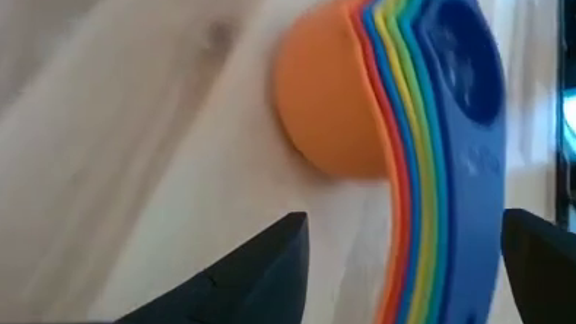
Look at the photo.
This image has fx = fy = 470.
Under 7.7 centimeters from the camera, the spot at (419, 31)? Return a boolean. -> false
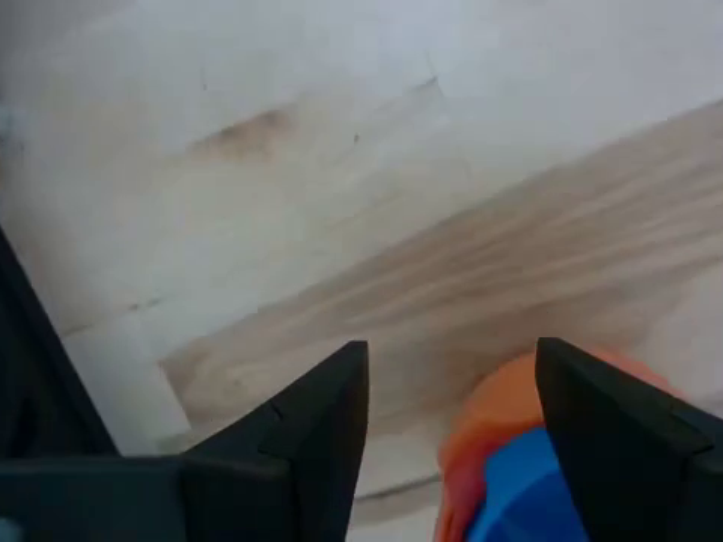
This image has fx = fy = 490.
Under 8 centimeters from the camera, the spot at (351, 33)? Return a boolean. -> false
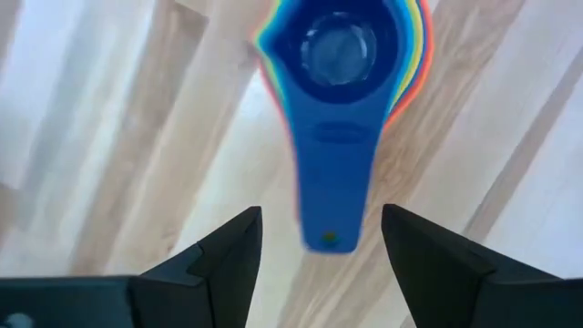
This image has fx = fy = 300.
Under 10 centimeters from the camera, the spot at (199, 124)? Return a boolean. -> false
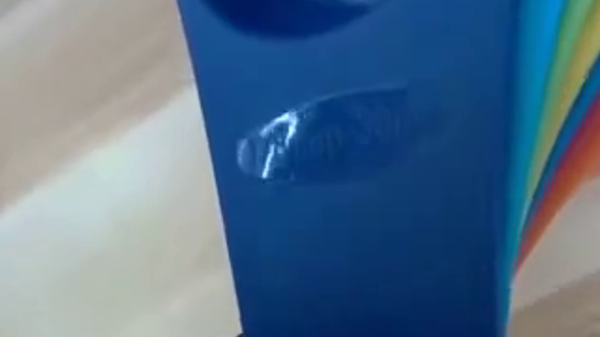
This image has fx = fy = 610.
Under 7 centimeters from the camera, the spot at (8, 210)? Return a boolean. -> false
